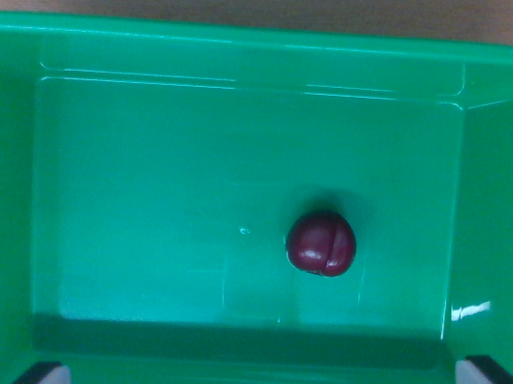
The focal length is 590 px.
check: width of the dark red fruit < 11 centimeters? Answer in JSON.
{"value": true}
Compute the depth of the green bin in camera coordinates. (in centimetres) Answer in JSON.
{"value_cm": 35.4}
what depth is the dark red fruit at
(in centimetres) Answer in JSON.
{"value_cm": 44.7}
